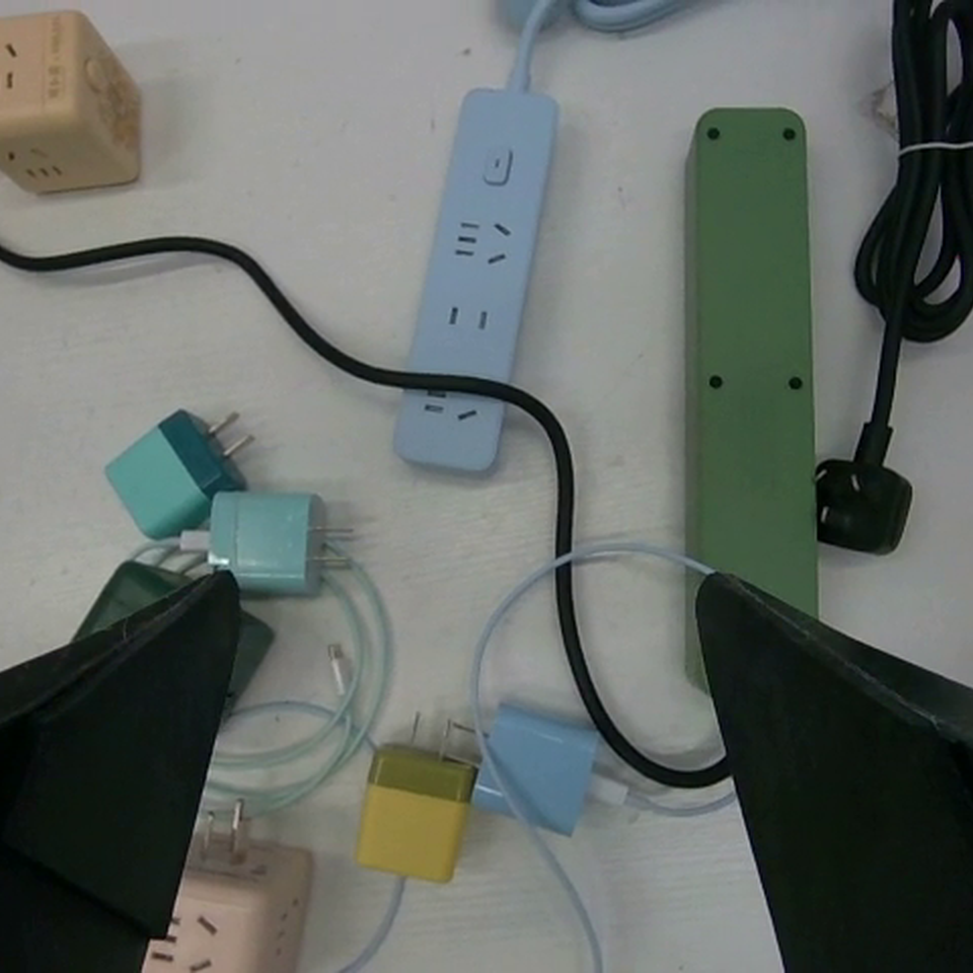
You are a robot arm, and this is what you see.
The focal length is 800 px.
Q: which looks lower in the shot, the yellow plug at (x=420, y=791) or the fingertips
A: The yellow plug at (x=420, y=791).
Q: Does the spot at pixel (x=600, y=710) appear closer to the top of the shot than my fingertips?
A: No.
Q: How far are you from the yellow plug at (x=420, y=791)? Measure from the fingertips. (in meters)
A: Approx. 0.186 meters.
